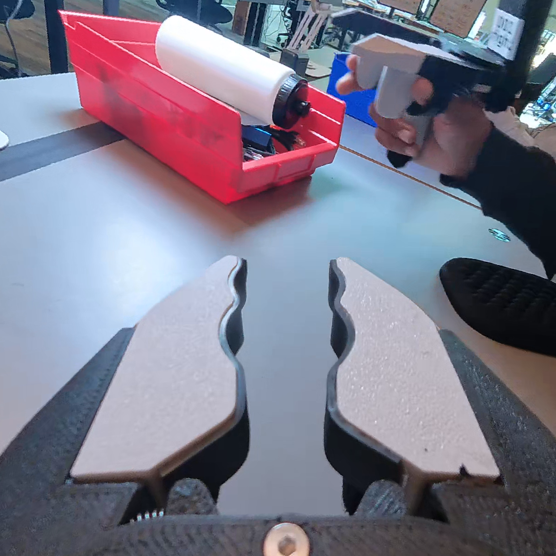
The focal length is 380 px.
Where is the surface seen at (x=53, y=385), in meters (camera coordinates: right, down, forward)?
(-0.130, 0.063, 0.224)

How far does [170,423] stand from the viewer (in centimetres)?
7.0

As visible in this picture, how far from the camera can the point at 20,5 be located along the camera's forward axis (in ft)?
6.015

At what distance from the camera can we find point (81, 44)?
450 millimetres

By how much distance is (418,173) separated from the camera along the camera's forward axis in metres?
0.694

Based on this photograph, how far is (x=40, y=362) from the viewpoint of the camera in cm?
23.3

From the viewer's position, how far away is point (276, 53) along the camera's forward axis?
1176 millimetres

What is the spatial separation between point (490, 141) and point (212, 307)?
36.3cm

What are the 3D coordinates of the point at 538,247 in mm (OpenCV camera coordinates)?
(266, -30, 380)

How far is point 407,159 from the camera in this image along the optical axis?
1.294 ft

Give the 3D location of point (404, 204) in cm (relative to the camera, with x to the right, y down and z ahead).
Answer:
(19.2, -11.0, 57.0)

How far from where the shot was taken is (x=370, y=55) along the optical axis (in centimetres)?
29.4

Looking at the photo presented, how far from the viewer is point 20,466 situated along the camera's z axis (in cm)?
6.4
